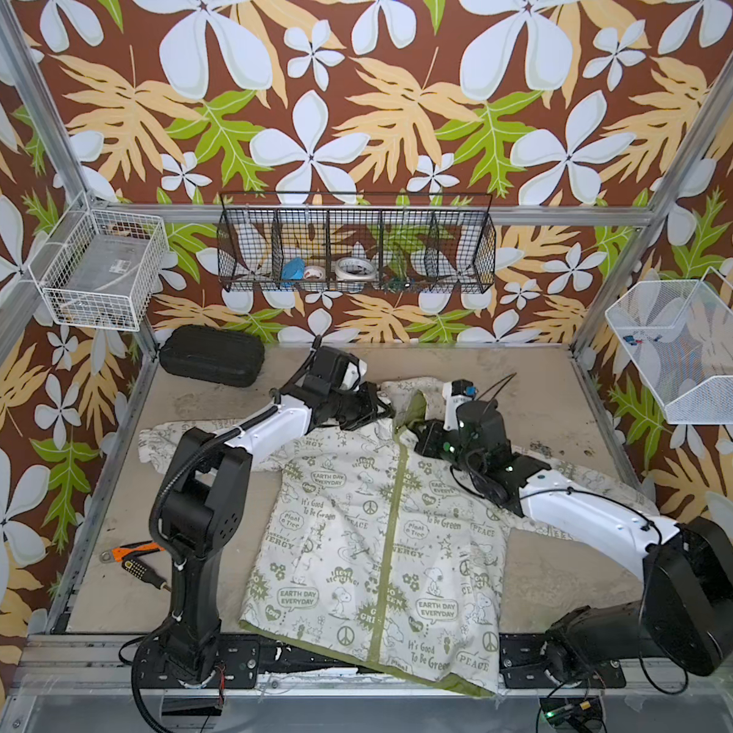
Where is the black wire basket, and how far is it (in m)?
(446, 242), 0.994 m
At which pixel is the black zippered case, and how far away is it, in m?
(232, 358), 1.135 m
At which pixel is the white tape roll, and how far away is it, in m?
(346, 268), 1.001 m
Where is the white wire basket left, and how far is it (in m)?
(103, 268), 0.880 m
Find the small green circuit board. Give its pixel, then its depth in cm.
(562, 713), 75.1 cm
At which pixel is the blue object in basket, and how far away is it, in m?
(293, 269), 0.946 m
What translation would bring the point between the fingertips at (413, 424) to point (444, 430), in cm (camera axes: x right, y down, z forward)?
3.9, 0.2, -9.5
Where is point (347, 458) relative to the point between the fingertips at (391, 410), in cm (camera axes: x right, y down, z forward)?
-9.0, 10.9, 6.7
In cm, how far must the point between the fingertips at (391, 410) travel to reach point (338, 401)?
16.1
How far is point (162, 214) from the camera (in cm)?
93.5
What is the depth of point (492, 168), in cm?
89.4
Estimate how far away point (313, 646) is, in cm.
77.4
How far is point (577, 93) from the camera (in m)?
0.791
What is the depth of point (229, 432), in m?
0.578
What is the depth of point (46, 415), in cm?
83.6
